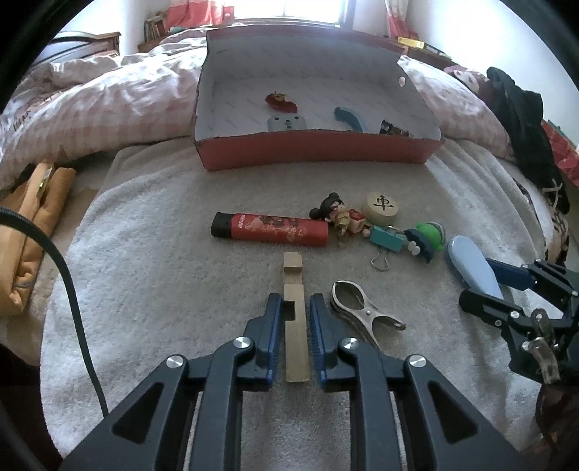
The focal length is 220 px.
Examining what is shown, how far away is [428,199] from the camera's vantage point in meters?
0.20

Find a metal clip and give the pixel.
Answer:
(362, 312)

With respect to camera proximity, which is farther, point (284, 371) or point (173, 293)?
point (173, 293)

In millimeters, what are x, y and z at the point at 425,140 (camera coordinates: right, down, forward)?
(149, -116, 201)

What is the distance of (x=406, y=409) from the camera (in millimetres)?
52

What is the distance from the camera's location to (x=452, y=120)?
0.943 ft

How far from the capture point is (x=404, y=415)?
52 mm

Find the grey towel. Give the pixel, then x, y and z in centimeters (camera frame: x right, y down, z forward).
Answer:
[152, 254], at (-10.7, 0.8, 14.3)

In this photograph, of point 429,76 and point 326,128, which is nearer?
point 326,128

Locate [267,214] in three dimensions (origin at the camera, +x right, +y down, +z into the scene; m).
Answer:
(-0.021, -0.022, 0.172)

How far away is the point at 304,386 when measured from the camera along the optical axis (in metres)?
0.10

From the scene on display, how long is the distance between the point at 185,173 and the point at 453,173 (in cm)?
34.4

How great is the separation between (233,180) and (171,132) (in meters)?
0.14

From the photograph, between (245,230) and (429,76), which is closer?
(245,230)

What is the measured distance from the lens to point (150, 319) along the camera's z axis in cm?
11.4

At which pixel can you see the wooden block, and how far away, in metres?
(298, 319), 0.114 metres

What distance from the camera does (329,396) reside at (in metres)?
0.10

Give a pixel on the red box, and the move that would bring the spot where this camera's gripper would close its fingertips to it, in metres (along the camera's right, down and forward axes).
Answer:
(315, 150), offset (0.021, -0.125, 0.073)

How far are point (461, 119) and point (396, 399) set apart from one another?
1.557ft

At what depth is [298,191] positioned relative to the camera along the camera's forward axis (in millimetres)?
192

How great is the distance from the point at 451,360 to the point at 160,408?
16.0 centimetres
